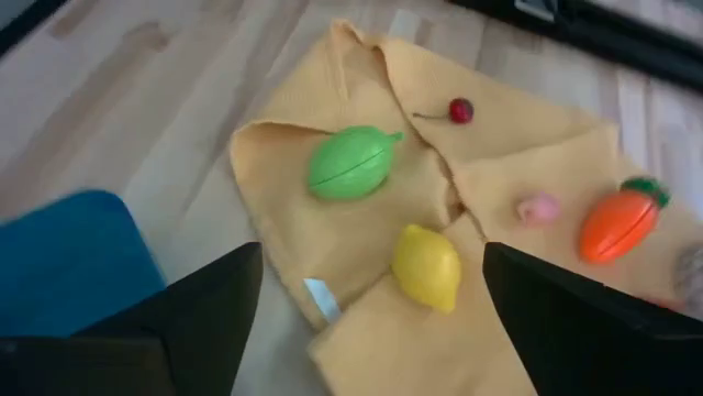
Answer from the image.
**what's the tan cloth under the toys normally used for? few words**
wiping or drying things

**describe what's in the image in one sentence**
Toy fruit and vegetables, including a yellow lemon and a green one, lie on a rumpled tan cloth on a light wood surface, with a blue object at the left.

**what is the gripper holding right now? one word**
Nothing

**Estimate, in the real 3D scene, the distance from the point located at (459, 110) to the carrot located at (621, 220).**
That's roughly 15.1 cm.

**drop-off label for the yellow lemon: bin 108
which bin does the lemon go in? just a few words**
bin 108

